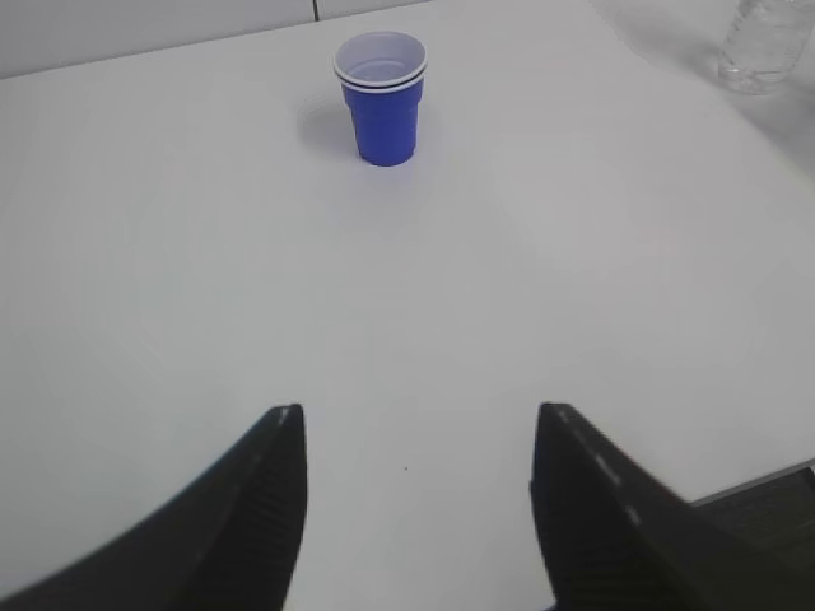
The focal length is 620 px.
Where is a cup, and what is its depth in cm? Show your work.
Position in the image: (380, 66)
Opposite edges: (380, 32), (380, 164)
Span in pixels = 164 - 32 = 132 px
Physical span ≈ 10.4 cm
Distance = focal length · physical span / span in pixels = 620 · 10.4 / 132 = 48.8 cm
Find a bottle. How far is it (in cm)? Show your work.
Position in the image: (771, 31)
Opposite edges: (731, 28), (800, 55)
Span in pixels = √((800 - 731)² + (55 - 28)²) = 74 px
Physical span ≈ 6.2 cm
Distance = focal length · physical span / span in pixels = 620 · 6.2 / 74 = 51.9 cm
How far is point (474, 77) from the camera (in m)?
0.60
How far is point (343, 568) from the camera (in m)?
0.33
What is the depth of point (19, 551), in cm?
33.7
